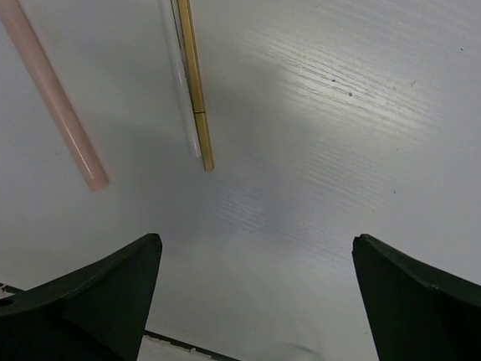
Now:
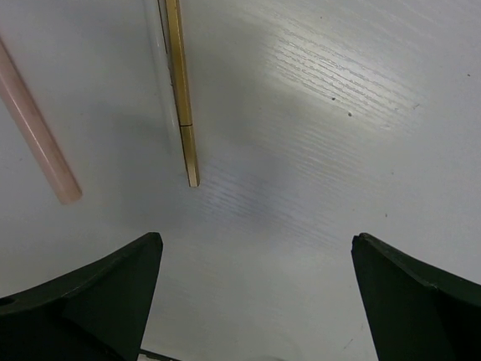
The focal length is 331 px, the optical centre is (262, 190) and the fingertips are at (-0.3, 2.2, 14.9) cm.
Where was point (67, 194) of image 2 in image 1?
[96, 182]
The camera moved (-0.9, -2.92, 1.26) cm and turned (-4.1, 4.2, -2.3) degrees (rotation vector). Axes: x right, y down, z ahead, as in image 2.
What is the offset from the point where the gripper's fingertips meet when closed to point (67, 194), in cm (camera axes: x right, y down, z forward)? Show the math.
In image 1: (96, 182)
Lens distortion: small
Corrected for the turn = (96, 182) rotated by (4.1, -4.2, 2.3) degrees = (64, 150)
Disparity in y = 150 − 194 = -44 px
Pixels from centre = 150 − 190 = -40 px
Depth = (focal length × move down − pixels from centre × move ahead) ÷ disparity = (331 × (-2.92) − (-40) × 1.26) ÷ (-44) = (-966.52 − (-50.4)) ÷ (-44) = -916.12 ÷ (-44) = 20.8 cm
Right of the camera ≈ -12.4 cm
Down from the camera ≈ 0.2 cm
From the fingertips = (right, down, depth) − fingertips = (-12.4, 0.2, 20.8) − (-0.3, 2.2, 14.9) = (-12.1, -2.0, 5.9) cm
Between the fingers? no
